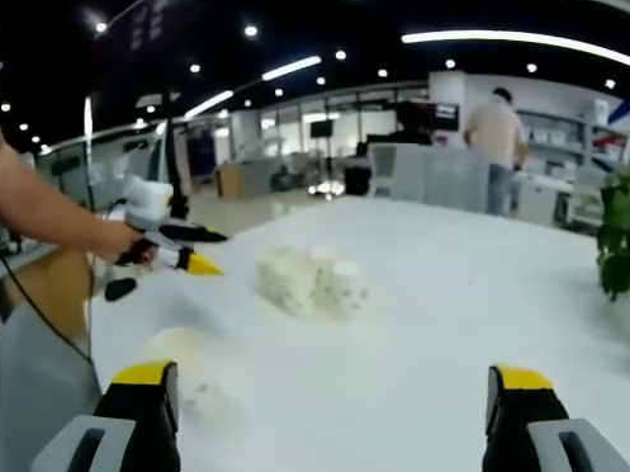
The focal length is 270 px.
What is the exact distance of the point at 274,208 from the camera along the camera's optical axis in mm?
4548

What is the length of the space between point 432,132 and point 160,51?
3.92m

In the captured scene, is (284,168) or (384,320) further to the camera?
(284,168)

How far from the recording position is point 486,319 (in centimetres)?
35.6

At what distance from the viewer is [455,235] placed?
28.32 inches

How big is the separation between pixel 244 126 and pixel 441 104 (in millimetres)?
4514

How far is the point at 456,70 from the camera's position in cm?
376.2

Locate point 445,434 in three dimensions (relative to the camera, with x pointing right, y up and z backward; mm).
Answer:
(131, -201, -192)

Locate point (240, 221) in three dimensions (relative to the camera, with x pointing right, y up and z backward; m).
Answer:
(-1.145, 0.228, -3.996)

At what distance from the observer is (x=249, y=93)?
546.5cm

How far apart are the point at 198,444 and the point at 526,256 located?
77.4 cm

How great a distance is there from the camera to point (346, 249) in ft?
2.24

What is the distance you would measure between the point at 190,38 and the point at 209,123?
285.6cm

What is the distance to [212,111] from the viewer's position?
17.726 feet

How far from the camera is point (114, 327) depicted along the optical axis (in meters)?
0.39

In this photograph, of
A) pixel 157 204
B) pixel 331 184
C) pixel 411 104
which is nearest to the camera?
pixel 157 204

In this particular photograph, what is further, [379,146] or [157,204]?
[379,146]

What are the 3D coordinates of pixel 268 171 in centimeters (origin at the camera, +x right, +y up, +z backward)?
(-99.3, 135.3, -549.5)

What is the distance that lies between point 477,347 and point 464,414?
4.79 inches

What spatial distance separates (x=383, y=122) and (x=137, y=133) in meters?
5.75

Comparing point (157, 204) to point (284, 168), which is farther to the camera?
point (284, 168)

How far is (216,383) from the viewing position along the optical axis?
0.29 metres

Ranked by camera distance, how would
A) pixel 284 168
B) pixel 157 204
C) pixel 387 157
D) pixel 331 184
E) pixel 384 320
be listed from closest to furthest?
1. pixel 157 204
2. pixel 384 320
3. pixel 387 157
4. pixel 331 184
5. pixel 284 168
